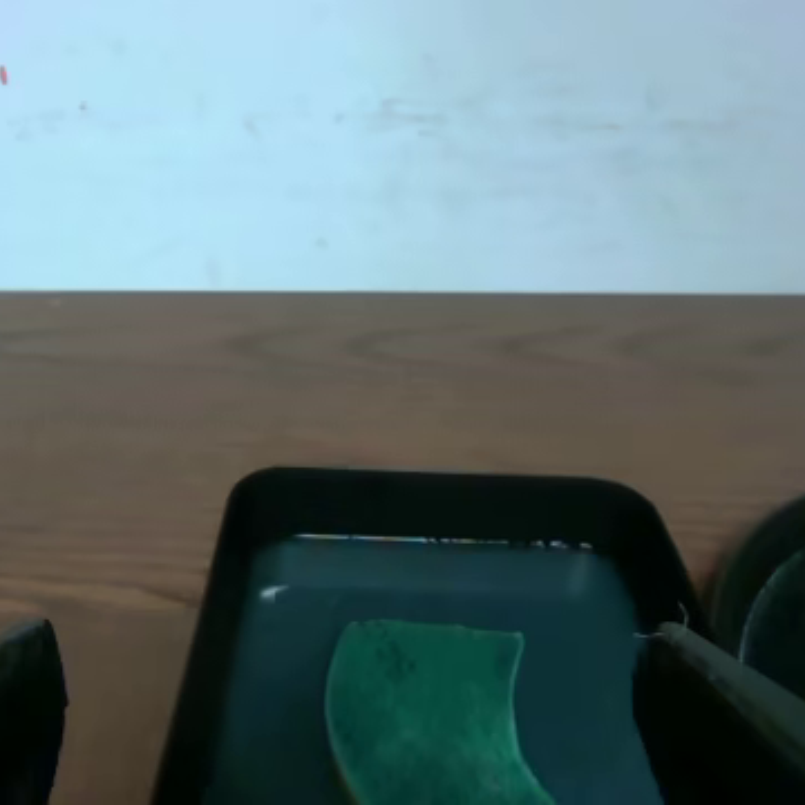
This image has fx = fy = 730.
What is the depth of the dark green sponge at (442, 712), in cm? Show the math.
Actual size ≈ 6.1 cm
Endpoints: (327, 712), (513, 712)
Size in the image = 513 − 327 = 186 px
Depth = focal length × actual size / size in the image = 730 × 6.1 / 186 = 23.9 cm
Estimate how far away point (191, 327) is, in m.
0.539
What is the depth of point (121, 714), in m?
0.268
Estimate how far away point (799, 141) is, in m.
0.560
